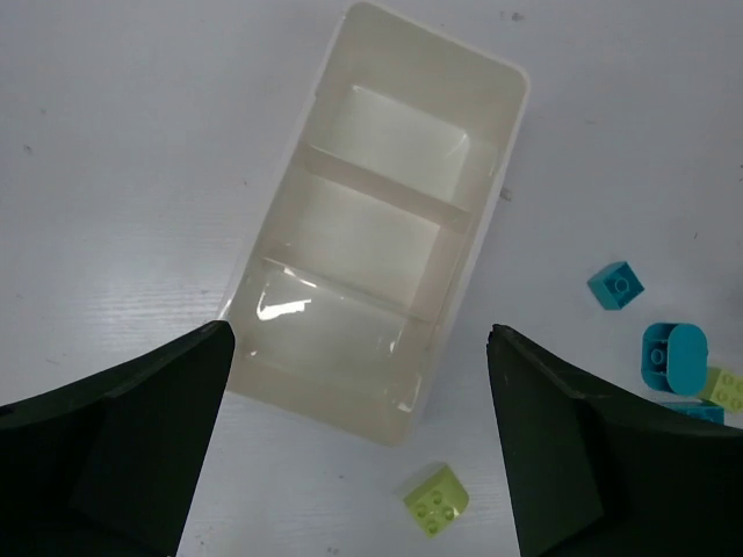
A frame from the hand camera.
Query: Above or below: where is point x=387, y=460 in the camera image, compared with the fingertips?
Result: Below
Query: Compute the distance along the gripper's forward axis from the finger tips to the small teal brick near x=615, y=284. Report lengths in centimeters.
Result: 17.0 centimeters
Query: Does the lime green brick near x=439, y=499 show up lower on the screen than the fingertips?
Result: Yes
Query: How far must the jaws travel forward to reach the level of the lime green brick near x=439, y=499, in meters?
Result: 0.015 meters
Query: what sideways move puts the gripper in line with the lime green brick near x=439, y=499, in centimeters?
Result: Right 6.0 centimeters
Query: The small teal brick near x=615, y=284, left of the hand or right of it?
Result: Right
